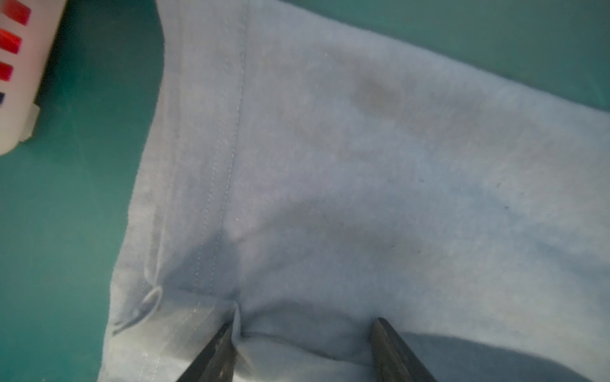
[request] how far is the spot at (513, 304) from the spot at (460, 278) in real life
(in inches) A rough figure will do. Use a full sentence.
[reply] The distance of the spot at (460, 278) from the spot at (513, 304) is about 1 inch.
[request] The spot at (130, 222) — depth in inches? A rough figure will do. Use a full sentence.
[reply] The distance between the lens and the spot at (130, 222) is 4 inches.
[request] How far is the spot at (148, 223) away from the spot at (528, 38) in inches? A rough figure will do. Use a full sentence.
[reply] From the spot at (148, 223) to the spot at (528, 38) it is 7 inches.
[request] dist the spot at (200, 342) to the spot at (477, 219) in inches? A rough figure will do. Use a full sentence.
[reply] The spot at (200, 342) and the spot at (477, 219) are 5 inches apart.
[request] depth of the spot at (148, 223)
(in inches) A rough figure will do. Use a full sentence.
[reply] In camera coordinates, the spot at (148, 223) has a depth of 4 inches.
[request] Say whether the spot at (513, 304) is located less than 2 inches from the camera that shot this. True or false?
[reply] false
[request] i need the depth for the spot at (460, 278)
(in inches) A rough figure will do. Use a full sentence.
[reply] The spot at (460, 278) is at a depth of 4 inches.
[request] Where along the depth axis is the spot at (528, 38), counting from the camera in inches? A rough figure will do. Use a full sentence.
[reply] The z-distance from the camera to the spot at (528, 38) is 3 inches.
